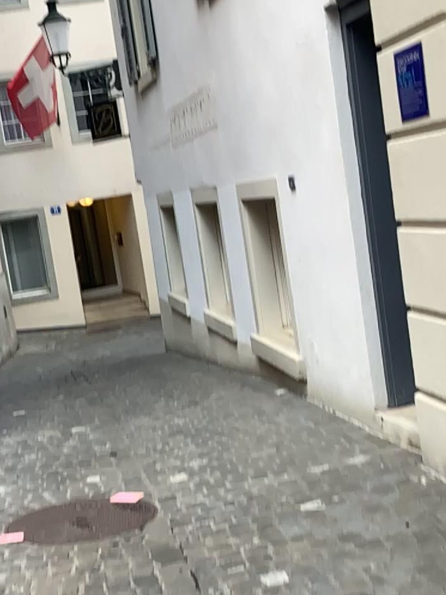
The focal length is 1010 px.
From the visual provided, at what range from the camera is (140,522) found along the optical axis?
4.46m

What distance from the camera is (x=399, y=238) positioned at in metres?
4.42

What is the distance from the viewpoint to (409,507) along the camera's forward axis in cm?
404

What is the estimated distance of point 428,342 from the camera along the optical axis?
4.25 metres

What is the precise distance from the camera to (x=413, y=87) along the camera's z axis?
404 centimetres

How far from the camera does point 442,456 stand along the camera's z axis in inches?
168
